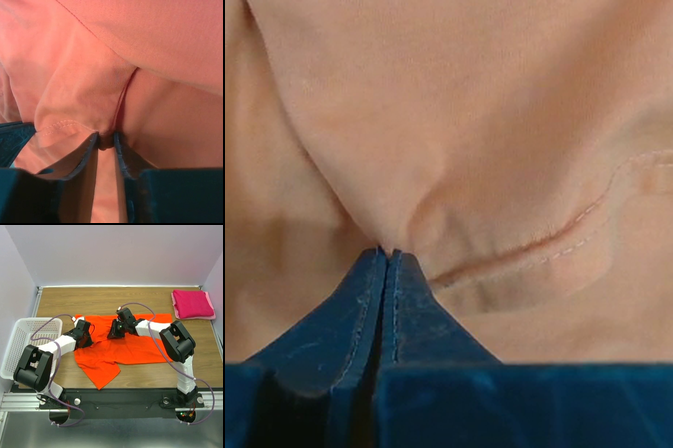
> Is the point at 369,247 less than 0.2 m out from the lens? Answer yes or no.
yes
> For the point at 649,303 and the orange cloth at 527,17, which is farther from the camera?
Of the pair the point at 649,303 and the orange cloth at 527,17, the one farther out is the point at 649,303.
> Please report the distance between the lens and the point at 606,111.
The distance from the camera to the point at 606,111 is 0.143 m.
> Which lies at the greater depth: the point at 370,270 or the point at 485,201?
Of the point at 370,270 and the point at 485,201, the more distant from the viewpoint is the point at 485,201.
